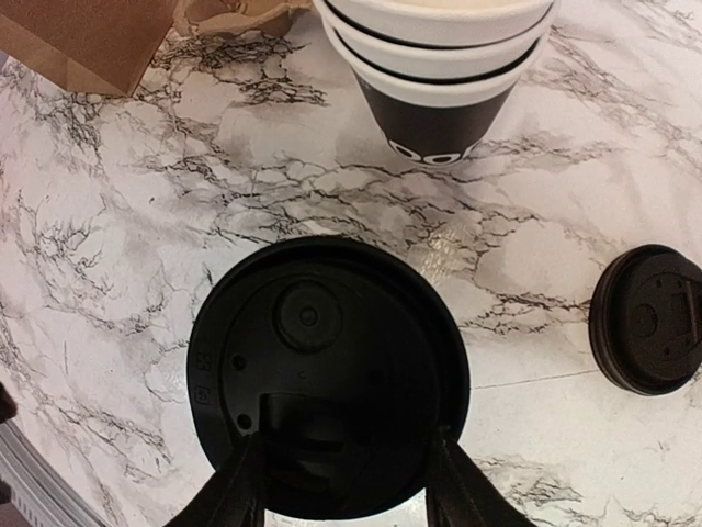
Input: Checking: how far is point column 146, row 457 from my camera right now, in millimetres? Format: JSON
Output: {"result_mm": 231}
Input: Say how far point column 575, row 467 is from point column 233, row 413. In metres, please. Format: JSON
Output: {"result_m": 0.209}
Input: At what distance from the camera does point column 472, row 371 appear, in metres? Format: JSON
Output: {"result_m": 0.199}
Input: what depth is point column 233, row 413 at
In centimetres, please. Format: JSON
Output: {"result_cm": 9.8}
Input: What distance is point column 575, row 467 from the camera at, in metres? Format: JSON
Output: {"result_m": 0.178}
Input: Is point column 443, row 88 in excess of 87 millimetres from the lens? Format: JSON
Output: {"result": true}
